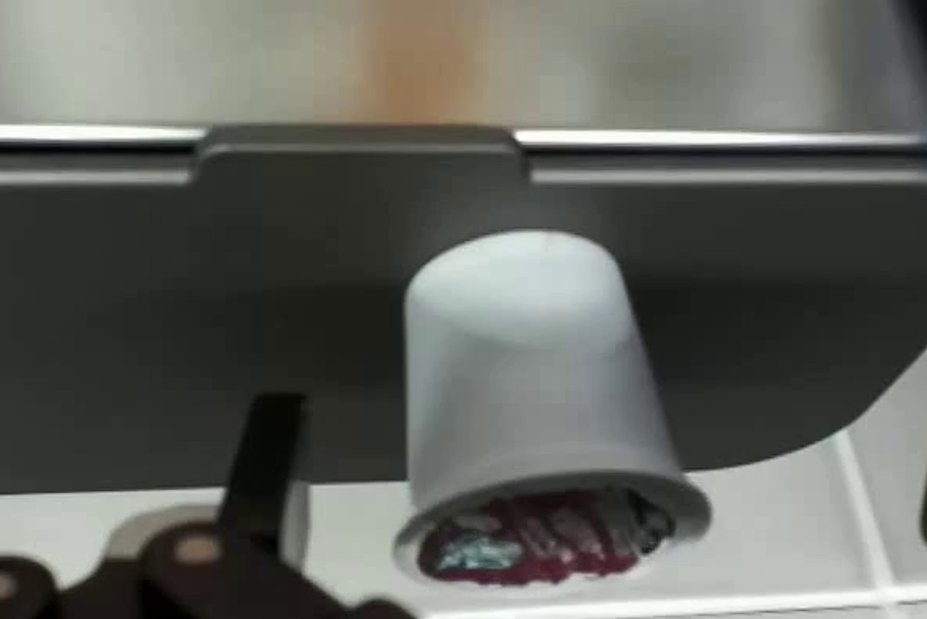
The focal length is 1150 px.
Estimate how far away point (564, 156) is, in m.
0.174
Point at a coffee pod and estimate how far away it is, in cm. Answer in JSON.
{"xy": [523, 378], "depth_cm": 16.9}
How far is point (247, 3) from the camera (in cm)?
18.0
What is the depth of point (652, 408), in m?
0.175
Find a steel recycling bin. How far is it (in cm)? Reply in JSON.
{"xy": [309, 46], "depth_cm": 17.7}
